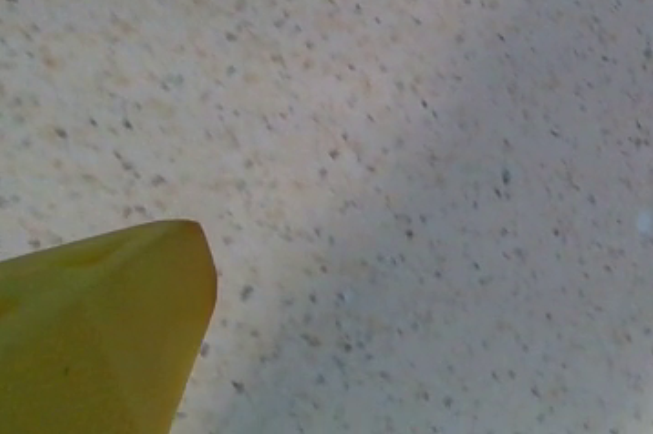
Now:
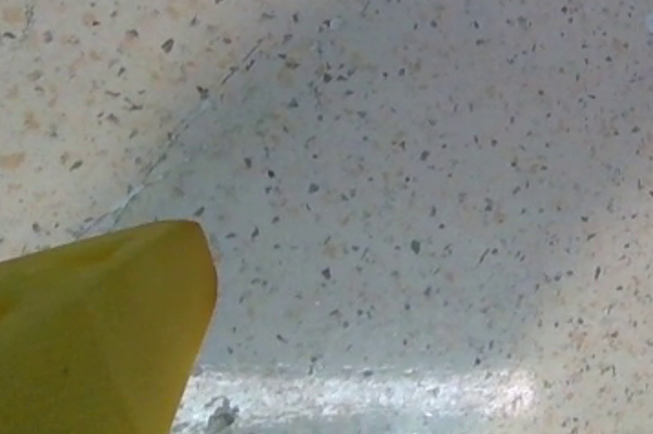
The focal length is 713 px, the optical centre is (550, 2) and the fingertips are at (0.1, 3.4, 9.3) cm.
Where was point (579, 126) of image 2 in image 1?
[591, 340]
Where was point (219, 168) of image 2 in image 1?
out of view
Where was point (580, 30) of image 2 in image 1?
[575, 247]
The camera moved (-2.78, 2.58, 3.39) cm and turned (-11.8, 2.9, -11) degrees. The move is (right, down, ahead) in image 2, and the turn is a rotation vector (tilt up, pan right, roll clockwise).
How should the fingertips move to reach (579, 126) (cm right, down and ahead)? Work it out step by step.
Same point in image 1: (591, 340)
Lens distortion: small
Corrected for the turn = (591, 340) rotated by (11.8, -2.9, 11) degrees = (506, 173)
Parallax in x = 506 - 579 = -73 px
Pixels from centre = 506 - 550 = -44 px
Depth = (focal length * move right - pixels from centre * move ahead) / parallax = (713 * (-2.78) - (-44) * 3.39) / (-73) = (-1982.14 - (-149.16)) / (-73) = -1832.98 / (-73) = 25.1 cm
Right of the camera = (x - centre x) * depth / focal length = (579 - 550) * 25.1 / 713 = 1.0 cm
Down from the camera = (y - centre y) * depth / focal length = (126 - 2) * 25.1 / 713 = 4.4 cm
From the fingertips = (right, down, depth) - fingertips = (1.0, 4.4, 25.1) - (0.1, 3.4, 9.3) = (0.9, 1.0, 15.8) cm
Would closing now pinch that exact spot? no
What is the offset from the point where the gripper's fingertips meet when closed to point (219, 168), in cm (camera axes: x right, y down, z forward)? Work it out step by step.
Same point in image 1: out of view, so can't triangulate
Estimated depth ~ 19.3 cm
Right of the camera = (x - centre x) * depth / focal length = (219 - 550) * 19.3 / 713 = -9.0 cm
Down from the camera = (y - centre y) * depth / focal length = (168 - 2) * 19.3 / 713 = 4.5 cm
From the fingertips = (right, down, depth) - fingertips = (-9.0, 4.5, 19.3) - (0.1, 3.4, 9.3) = (-9.1, 1.1, 10.0) cm
Would closing now pinch that exact spot? no
